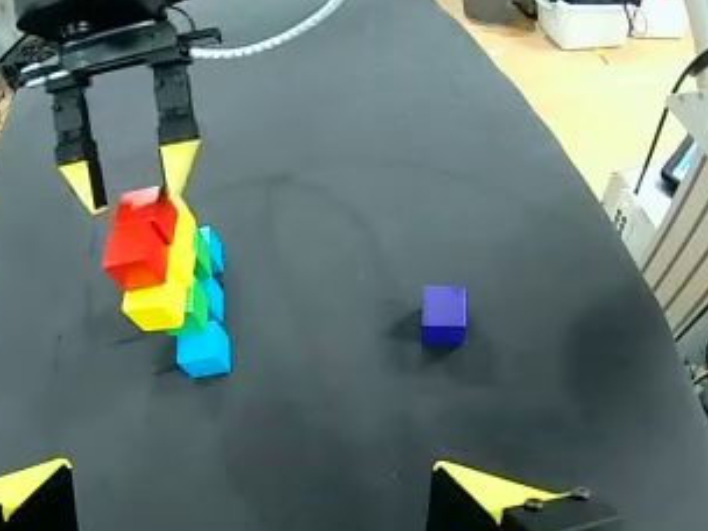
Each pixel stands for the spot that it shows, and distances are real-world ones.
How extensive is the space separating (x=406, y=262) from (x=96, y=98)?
509 millimetres

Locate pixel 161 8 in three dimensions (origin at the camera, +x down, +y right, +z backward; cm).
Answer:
(-16.1, -10.9, -25.4)

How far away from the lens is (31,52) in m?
2.100

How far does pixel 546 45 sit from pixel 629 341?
6.004ft

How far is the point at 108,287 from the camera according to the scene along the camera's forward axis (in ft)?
1.341

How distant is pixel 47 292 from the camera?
41.5 centimetres

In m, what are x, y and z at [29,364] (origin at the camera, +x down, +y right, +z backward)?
(0.091, -0.295, -0.372)

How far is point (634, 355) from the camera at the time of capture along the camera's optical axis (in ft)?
1.042

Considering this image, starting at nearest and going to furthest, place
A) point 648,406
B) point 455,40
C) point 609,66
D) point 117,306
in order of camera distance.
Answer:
point 648,406
point 117,306
point 455,40
point 609,66

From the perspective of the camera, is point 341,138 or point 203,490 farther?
point 341,138

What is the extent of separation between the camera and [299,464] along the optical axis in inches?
12.08

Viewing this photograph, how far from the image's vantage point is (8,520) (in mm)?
60

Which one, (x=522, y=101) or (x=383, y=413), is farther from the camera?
(x=522, y=101)

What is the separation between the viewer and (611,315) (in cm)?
33.7

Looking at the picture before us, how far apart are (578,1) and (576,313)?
176.3 centimetres

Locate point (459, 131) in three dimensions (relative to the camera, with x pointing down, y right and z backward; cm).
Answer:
(-12.8, 10.6, -45.8)

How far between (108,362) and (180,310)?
0.121 m

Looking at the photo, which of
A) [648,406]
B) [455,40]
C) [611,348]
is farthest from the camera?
[455,40]

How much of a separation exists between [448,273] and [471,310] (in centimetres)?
3.6

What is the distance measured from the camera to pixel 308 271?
392 millimetres

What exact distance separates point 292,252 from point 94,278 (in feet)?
0.636

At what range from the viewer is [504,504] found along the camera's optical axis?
0.292ft

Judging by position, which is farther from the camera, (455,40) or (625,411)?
(455,40)
